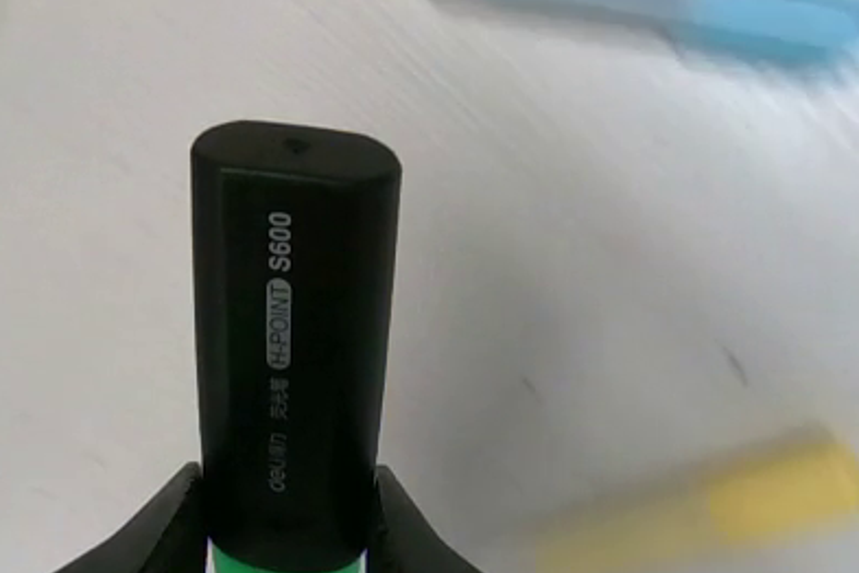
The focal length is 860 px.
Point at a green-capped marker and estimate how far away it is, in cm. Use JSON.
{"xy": [293, 200], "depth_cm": 9.9}
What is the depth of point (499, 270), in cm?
26.7
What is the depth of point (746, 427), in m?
0.258
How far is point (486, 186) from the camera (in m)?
0.260
